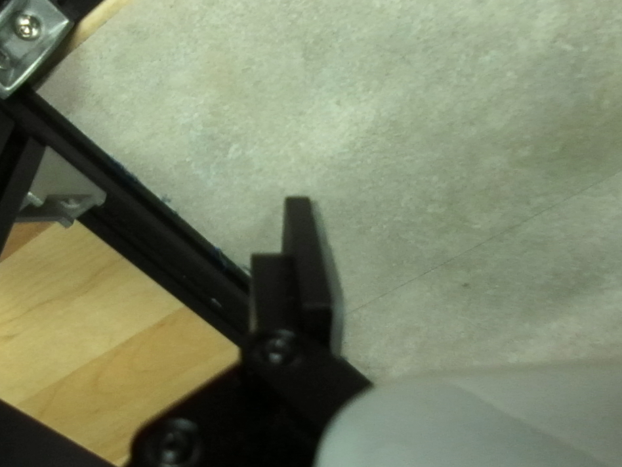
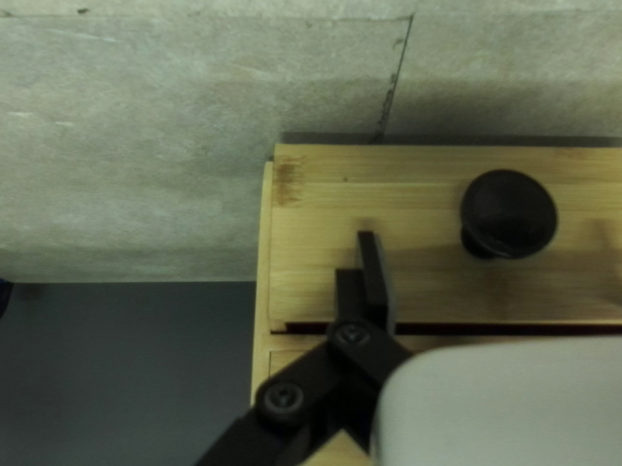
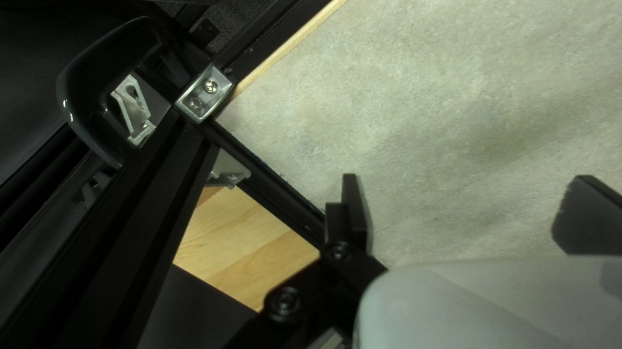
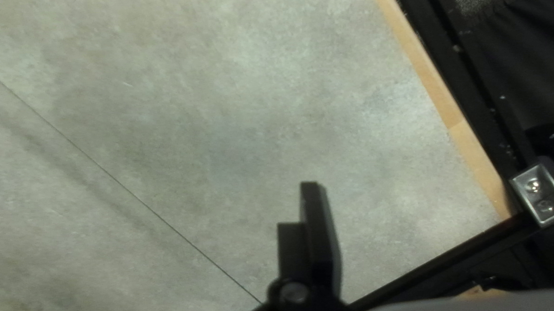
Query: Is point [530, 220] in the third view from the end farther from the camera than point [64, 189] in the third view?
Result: no
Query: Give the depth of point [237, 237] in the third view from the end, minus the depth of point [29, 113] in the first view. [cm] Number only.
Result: 8.4
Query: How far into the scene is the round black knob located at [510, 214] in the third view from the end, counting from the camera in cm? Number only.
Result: 15.9
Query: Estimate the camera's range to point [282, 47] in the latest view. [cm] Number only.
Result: 23.8
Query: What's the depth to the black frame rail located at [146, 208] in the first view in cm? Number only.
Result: 26.1
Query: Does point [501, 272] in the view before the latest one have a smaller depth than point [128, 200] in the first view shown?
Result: yes
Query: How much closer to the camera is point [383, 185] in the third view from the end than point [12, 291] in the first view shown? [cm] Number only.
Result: 12.9
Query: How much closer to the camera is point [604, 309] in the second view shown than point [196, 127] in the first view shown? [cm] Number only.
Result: 9.6
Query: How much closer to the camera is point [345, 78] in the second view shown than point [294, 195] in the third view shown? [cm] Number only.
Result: 12.4
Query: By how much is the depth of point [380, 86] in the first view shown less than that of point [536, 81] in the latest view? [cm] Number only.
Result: 56.5
